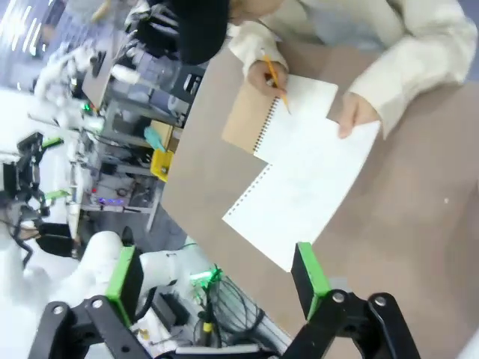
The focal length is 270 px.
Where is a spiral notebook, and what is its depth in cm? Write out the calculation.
Pixel: (260, 126)
Opposite edges: (260, 158), (294, 75)
Size in the image = √((294 - 260)² + (158 - 75)²) = 90 px
Real size ≈ 20.6 cm
Depth = focal length × real size / size in the image = 270 × 20.6 / 90 = 61.8 cm
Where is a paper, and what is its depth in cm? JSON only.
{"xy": [300, 209], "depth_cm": 31.9}
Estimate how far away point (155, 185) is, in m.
2.689
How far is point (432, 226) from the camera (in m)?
0.351
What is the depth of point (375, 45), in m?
0.430
